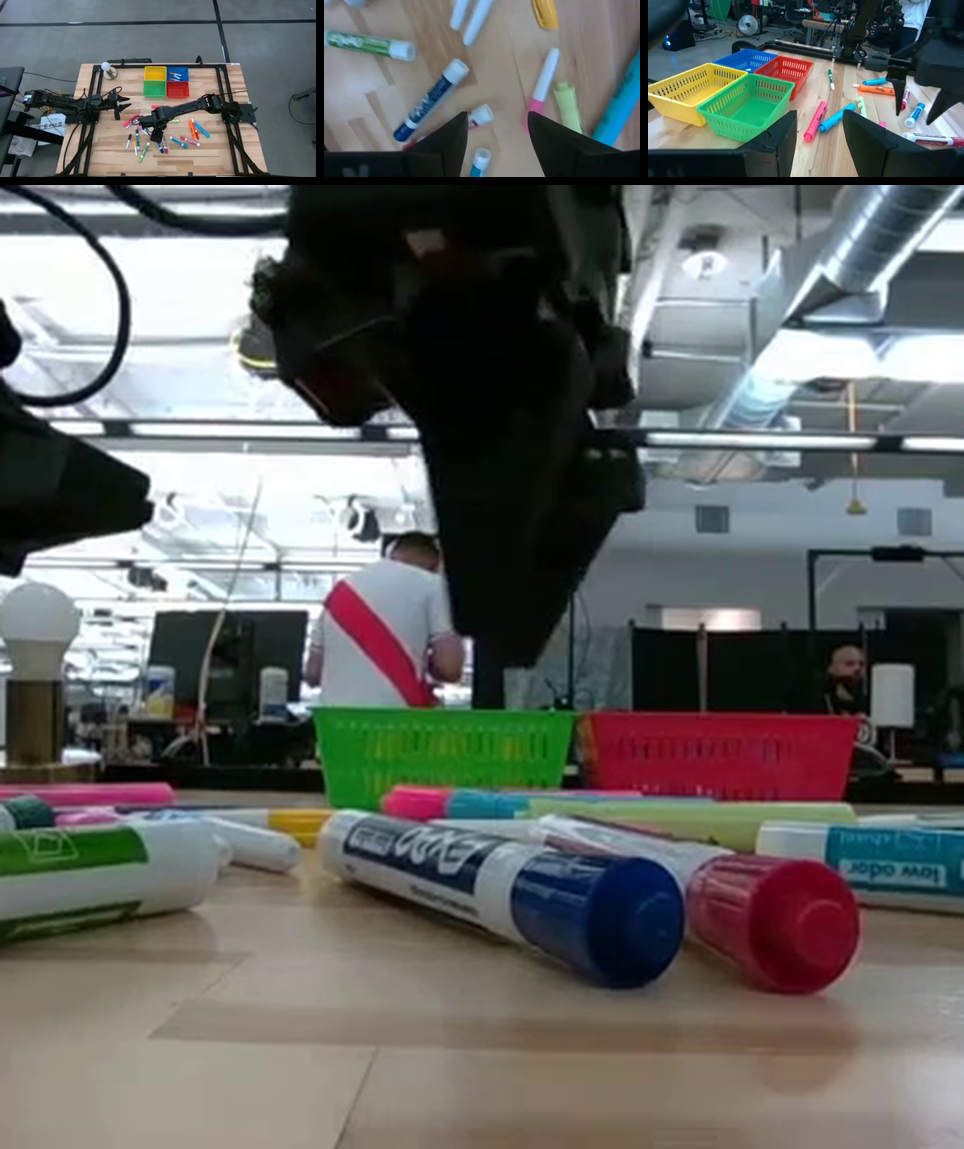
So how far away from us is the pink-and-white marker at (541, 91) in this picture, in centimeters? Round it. about 16 centimetres
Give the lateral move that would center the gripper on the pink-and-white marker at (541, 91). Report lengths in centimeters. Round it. right 5 centimetres
